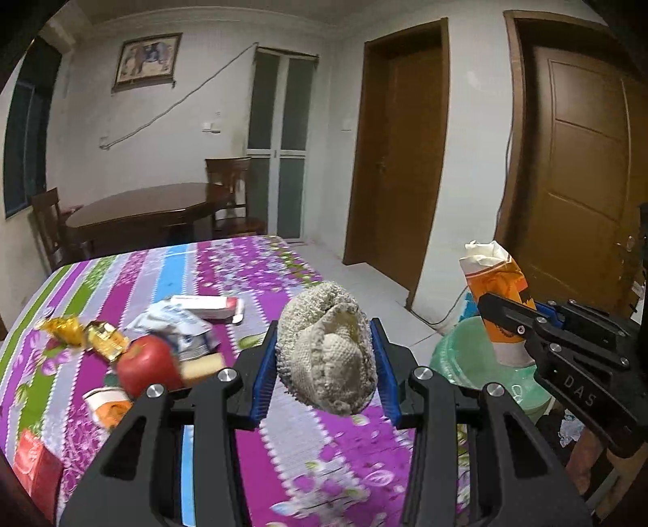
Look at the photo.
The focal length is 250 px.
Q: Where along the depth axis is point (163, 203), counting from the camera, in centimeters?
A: 108.4 cm
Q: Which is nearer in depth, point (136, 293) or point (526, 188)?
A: point (136, 293)
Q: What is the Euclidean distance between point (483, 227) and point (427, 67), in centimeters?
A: 133.8 cm
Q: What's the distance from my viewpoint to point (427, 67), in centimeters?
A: 132.6 cm
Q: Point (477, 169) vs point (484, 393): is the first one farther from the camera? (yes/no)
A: yes
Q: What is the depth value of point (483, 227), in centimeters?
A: 115.3 cm
